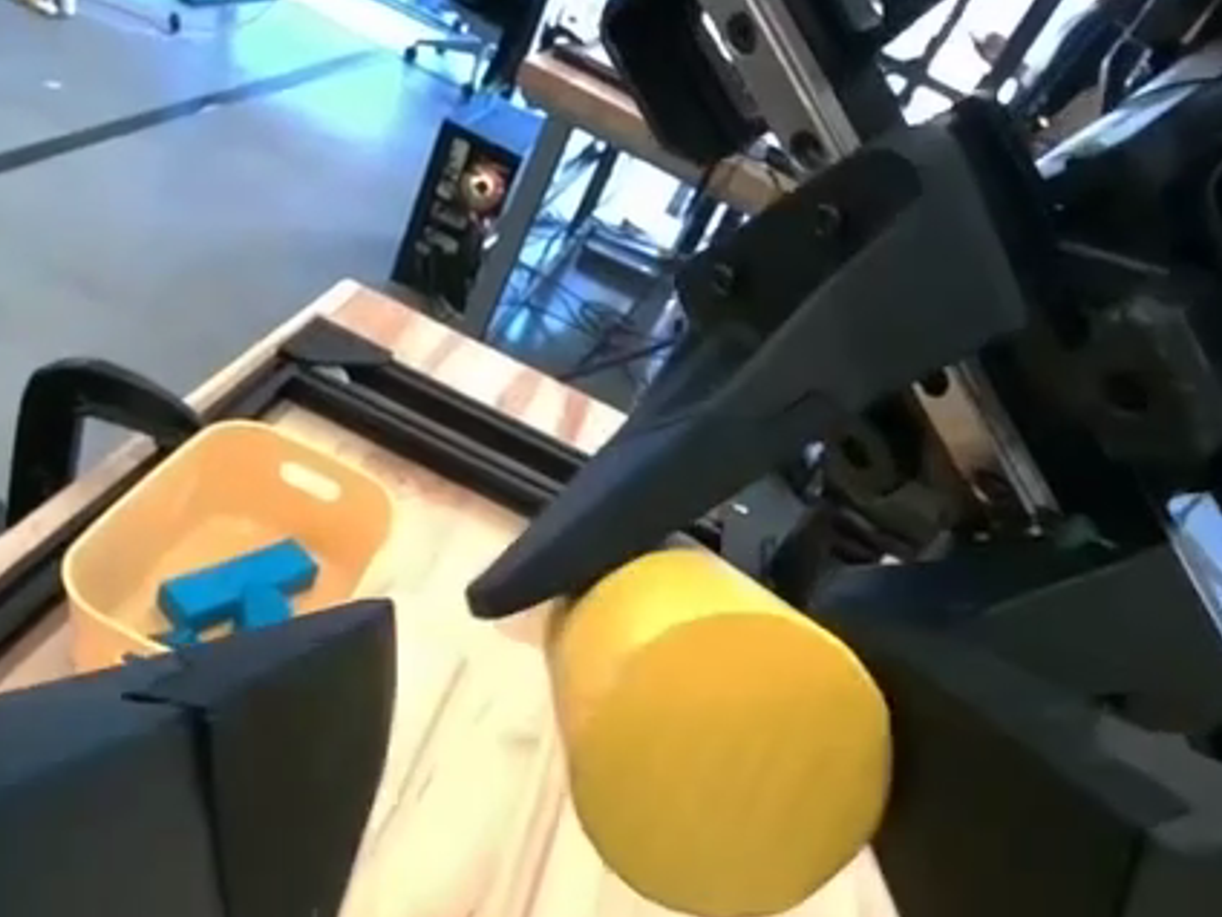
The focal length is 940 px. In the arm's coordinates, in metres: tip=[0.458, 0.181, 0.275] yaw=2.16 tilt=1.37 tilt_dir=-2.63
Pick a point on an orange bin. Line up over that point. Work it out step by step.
Orange bin: pixel (214, 540)
Going straight down, the gripper lands at: (608, 642)
Error right in the image ≈ -0.082 m
Error up in the image ≈ 0.299 m
Image right, in the arm's axes = (cos(yaw), sin(yaw)) = (cos(2.16), sin(2.16)) = (-0.556, 0.831)
Image up, in the arm's axes = (-sin(yaw), cos(yaw)) = (-0.831, -0.556)
Move = error right × image right + error up × image up = -0.082 × (-0.556, 0.831) + 0.299 × (-0.831, -0.556) = (-0.203, -0.234) m
New position = tip + move = (0.458, 0.181) + (-0.203, -0.234) = (0.255, -0.053) m
Distance to move = √((-0.203)² + (-0.234)²) = 0.310 m
Lined up to begin with (within 0.02 m)? 0.310 ≥ 0.02, so no
